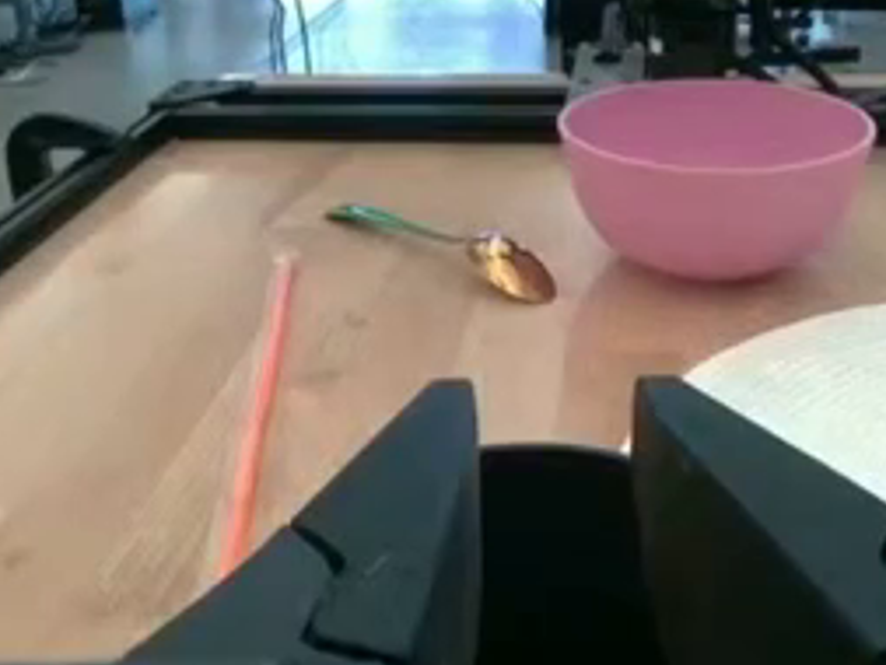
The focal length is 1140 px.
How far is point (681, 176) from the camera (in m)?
0.498
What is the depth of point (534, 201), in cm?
66.7
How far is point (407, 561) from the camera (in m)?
0.070
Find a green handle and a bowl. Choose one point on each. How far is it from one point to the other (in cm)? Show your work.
Green handle: at (365, 218), depth ≈ 64.3 cm
Bowl: at (737, 204), depth ≈ 50.2 cm
Difference across the image ≈ 17.3 cm
Depth difference = 64.3 - 50.2 = 14.1 cm
Distance = √(difference across the image² + depth difference²) = √(17.3² + 14.1²) = 22.3 cm
